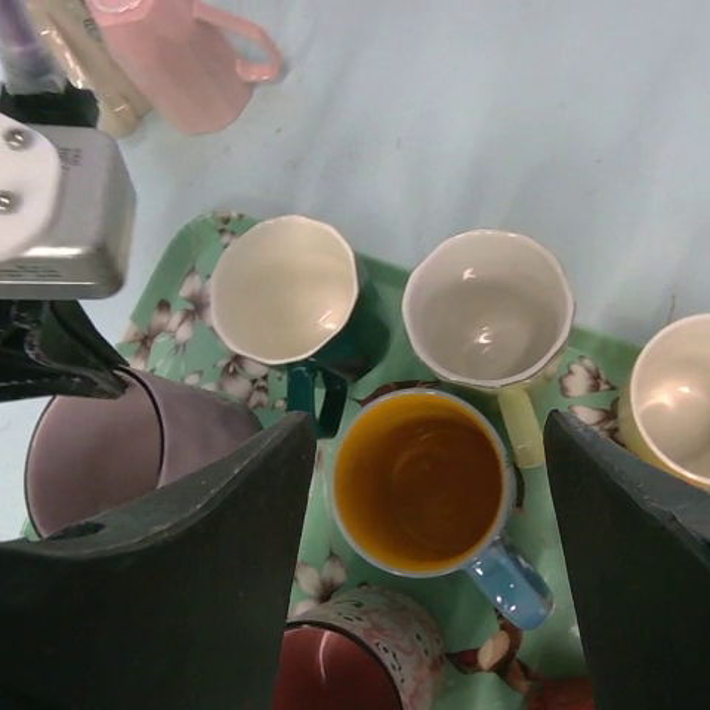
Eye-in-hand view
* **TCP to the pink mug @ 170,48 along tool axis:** 0.34 m.
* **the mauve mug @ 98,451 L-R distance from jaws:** Left by 0.17 m.
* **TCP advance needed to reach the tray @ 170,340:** 0.21 m.
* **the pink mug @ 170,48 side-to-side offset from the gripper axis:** Left by 0.18 m.
